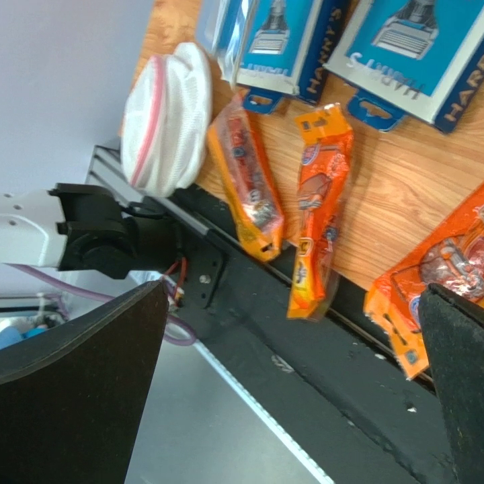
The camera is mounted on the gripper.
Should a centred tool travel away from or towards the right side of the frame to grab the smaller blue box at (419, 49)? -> towards
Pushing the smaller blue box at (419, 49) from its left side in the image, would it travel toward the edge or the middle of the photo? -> the edge
